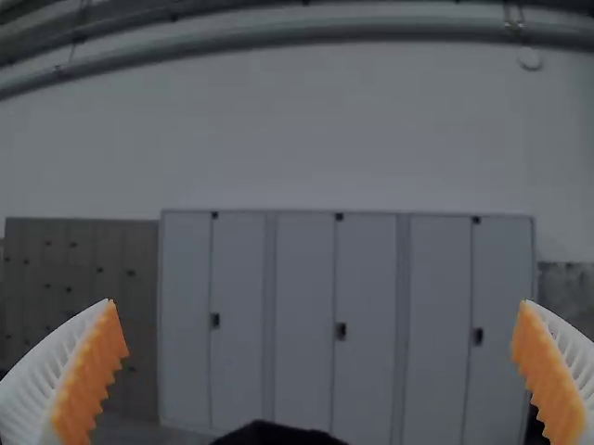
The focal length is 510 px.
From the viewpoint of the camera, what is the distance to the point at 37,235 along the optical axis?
14.852ft

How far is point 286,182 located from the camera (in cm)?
431.6

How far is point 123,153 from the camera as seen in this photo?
4.71 metres

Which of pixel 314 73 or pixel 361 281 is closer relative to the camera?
pixel 361 281

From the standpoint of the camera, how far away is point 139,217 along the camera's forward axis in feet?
14.94

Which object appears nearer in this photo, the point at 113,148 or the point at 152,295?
the point at 152,295

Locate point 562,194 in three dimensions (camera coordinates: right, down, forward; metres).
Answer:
(2.013, -0.316, 3.874)

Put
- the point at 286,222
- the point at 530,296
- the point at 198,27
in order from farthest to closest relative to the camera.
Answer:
the point at 198,27 → the point at 286,222 → the point at 530,296

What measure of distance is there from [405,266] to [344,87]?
1.72 m

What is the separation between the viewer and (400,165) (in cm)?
415.1

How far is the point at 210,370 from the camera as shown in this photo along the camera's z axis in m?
3.90

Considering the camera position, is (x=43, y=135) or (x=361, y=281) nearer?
(x=361, y=281)

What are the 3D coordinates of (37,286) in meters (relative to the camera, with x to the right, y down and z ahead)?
(-2.936, 0.567, 4.442)

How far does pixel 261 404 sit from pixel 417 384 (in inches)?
47.70

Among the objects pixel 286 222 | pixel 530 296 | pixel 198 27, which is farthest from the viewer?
pixel 198 27

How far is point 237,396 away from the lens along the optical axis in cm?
381.6

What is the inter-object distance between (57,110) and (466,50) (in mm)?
4502

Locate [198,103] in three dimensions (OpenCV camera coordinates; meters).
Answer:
(-1.198, -1.223, 4.621)

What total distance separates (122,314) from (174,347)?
1.971 feet

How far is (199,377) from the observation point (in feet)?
12.85

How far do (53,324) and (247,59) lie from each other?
3234mm

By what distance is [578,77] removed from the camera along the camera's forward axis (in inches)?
156.66

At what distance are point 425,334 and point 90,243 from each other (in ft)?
10.12
